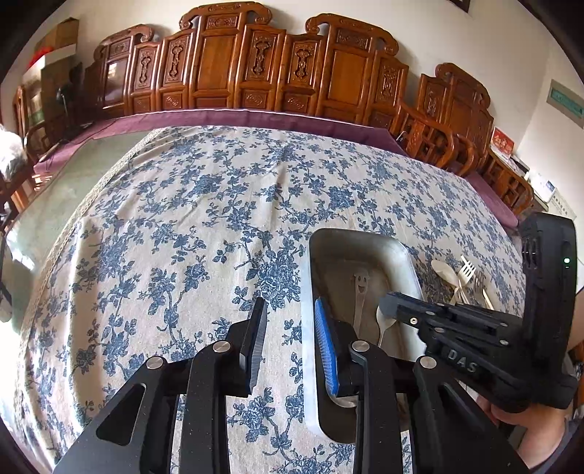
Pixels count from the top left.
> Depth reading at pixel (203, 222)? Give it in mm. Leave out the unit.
293
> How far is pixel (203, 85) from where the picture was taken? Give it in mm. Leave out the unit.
909
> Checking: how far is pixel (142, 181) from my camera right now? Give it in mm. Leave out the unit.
338
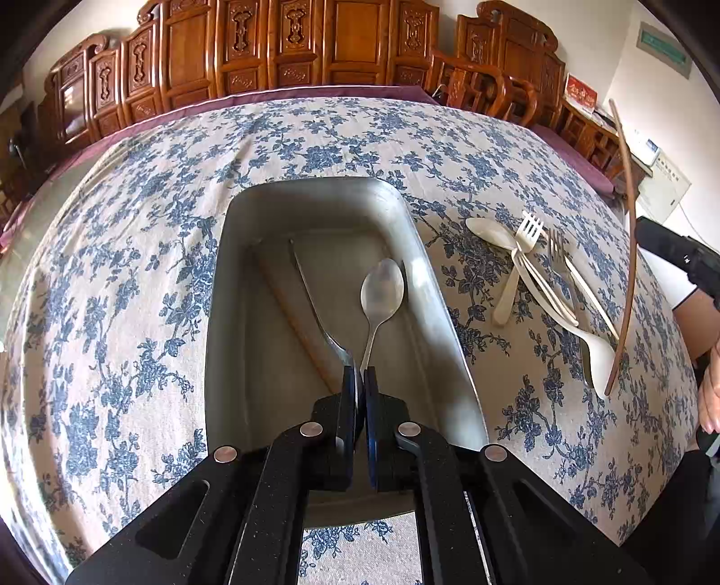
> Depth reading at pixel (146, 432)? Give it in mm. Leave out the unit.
131
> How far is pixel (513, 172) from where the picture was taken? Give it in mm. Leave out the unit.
351
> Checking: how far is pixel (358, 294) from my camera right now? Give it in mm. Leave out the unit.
200
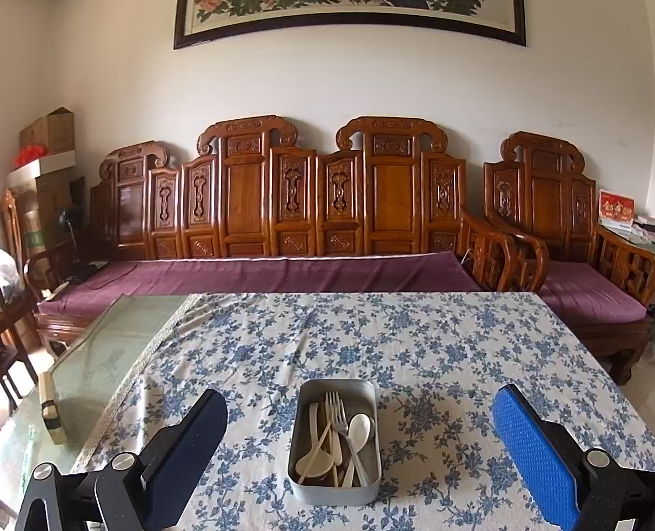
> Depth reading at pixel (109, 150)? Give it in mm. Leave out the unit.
1600
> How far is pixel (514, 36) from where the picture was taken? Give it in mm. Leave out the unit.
1196
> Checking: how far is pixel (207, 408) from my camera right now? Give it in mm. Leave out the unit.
99
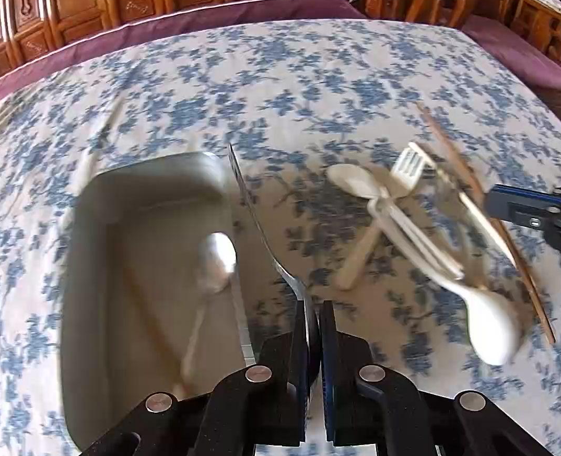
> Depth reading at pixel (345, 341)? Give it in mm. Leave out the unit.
94
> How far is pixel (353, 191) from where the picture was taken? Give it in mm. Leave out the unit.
269
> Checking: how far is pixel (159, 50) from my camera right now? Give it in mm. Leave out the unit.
475
